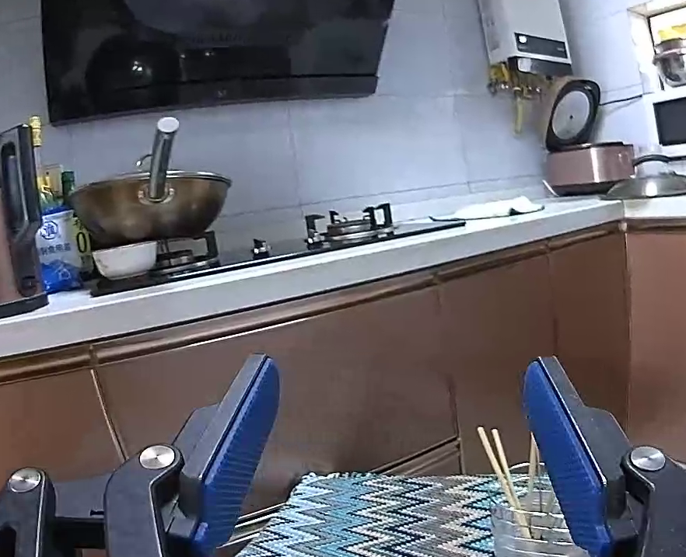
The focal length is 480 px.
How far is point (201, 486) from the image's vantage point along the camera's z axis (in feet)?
0.269

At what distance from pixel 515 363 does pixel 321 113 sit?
847mm

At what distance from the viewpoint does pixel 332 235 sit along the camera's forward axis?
3.419 feet

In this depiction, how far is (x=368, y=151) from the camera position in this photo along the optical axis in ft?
4.480

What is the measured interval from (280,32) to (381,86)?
17.39 inches

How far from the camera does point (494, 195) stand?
1.573 metres

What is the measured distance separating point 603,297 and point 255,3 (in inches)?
42.02

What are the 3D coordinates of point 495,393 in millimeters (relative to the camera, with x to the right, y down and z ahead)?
(295, 232, 898)

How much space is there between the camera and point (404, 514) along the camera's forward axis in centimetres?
59.6

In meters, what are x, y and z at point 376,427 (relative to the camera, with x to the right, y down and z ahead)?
(0.052, 0.254, 0.786)

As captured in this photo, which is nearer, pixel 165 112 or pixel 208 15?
pixel 208 15

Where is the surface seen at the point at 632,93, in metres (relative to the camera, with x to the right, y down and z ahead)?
(1.045, -0.667, 1.419)

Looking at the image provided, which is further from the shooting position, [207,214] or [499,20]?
[499,20]

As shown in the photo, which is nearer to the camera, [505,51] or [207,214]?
[207,214]

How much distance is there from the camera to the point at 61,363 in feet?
1.856

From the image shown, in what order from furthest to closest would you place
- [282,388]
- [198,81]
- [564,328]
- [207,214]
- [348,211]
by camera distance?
[348,211] → [198,81] → [564,328] → [207,214] → [282,388]

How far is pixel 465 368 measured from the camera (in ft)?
2.823

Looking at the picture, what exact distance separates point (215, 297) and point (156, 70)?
663mm

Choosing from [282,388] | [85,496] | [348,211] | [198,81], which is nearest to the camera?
[85,496]

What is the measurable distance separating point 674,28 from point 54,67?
1.821 meters

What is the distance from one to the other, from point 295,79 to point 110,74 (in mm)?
482

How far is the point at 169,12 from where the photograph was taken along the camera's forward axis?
84.2 centimetres

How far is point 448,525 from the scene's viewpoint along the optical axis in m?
0.552
